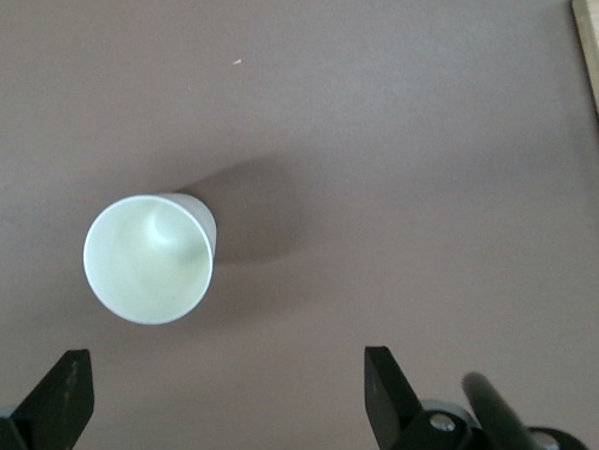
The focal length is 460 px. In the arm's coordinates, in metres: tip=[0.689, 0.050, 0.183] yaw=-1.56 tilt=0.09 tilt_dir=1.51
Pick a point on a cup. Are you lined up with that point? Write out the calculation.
Cup: pixel (150, 244)
Spot straight below the gripper: (262, 239)
Offset right in the picture ≈ -0.083 m
Offset up in the picture ≈ -0.002 m
Picture right, in the arm's axes = (cos(yaw), sin(yaw)) = (cos(-1.56), sin(-1.56)) = (0.011, -1.000)
Picture up, in the arm's axes = (-sin(yaw), cos(yaw)) = (1.000, 0.011)
Move = offset right × picture right + offset up × picture up = -0.083 × (0.011, -1.000) + (-0.002) × (1.000, 0.011) = (-0.003, 0.083) m
Target = tip + move = (0.689, 0.050) + (-0.003, 0.083) = (0.686, 0.133) m
Distance to move = √((-0.003)² + 0.083²) = 0.083 m
Lined up (within 0.02 m)? 0.083 ≥ 0.02, so no
